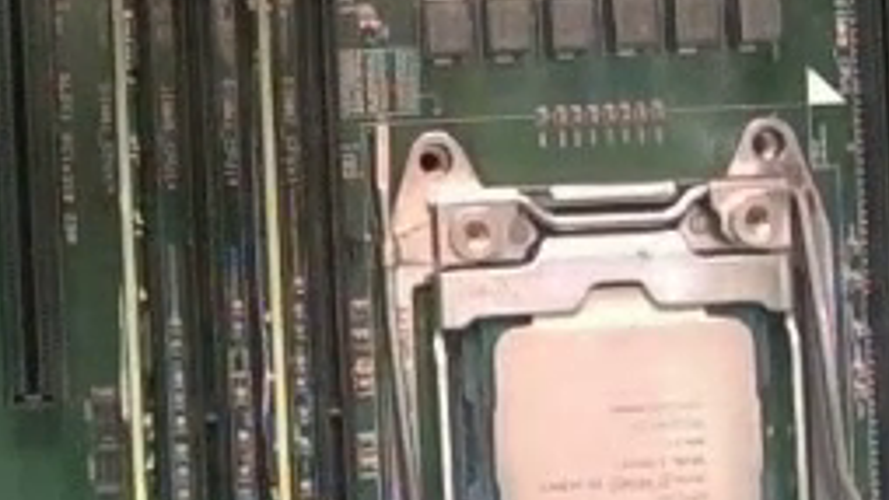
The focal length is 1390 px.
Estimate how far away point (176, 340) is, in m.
0.23
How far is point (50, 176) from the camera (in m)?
0.23
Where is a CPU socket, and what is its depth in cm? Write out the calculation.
Location: (635, 445)
Edges: (388, 444), (846, 415)
Apparent size = √((846 - 388)² + (444 - 415)²) = 459 px
Real size ≈ 7.6 cm
Depth = focal length · real size / apparent size = 1390 · 7.6 / 459 = 23.0 cm
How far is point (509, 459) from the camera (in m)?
0.22
